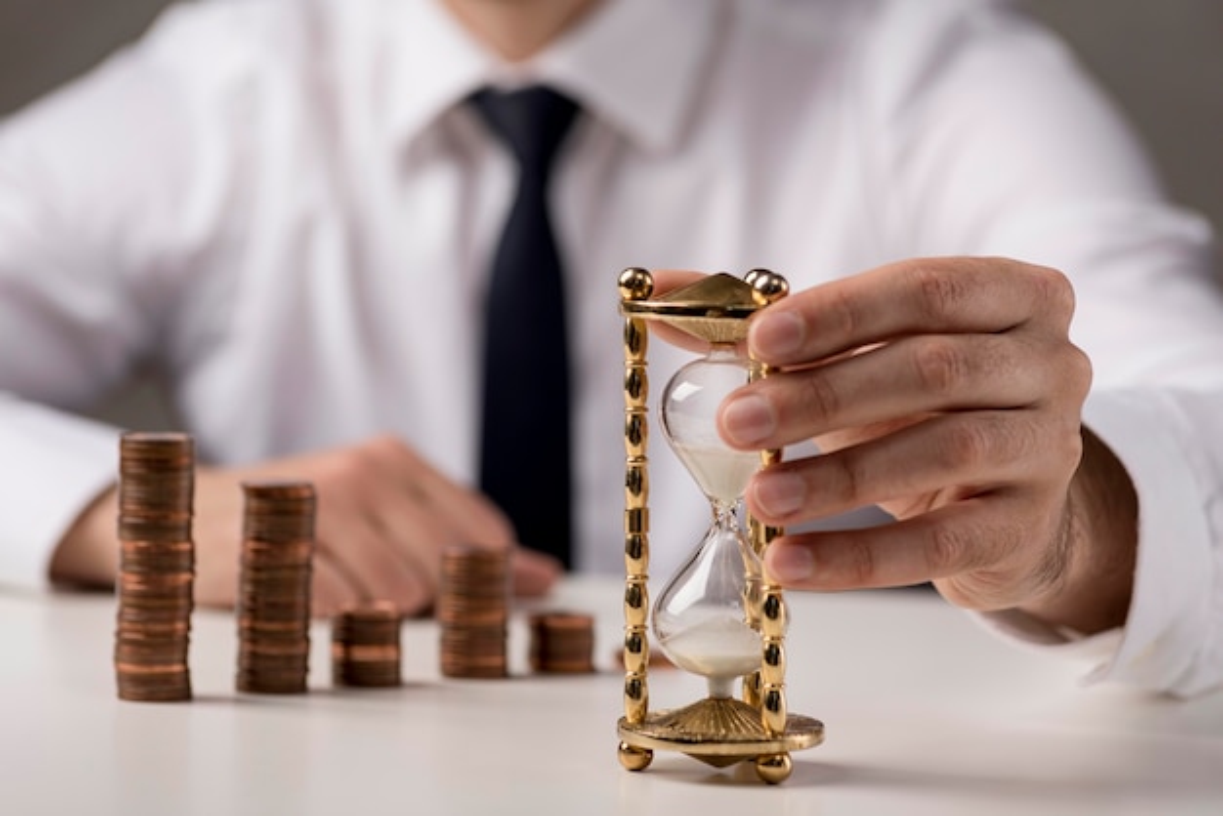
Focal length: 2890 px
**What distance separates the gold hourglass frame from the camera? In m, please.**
Approximately 0.74 metres.

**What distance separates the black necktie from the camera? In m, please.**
Approximately 1.34 metres.

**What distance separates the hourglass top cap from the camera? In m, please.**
Approximately 0.72 metres.

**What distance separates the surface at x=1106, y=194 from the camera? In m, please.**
Approximately 1.23 metres.

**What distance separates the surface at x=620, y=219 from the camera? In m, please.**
Approximately 1.38 metres.

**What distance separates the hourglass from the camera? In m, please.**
Approximately 0.74 metres.

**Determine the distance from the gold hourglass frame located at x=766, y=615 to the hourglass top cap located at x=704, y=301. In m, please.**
Approximately 0.08 metres.

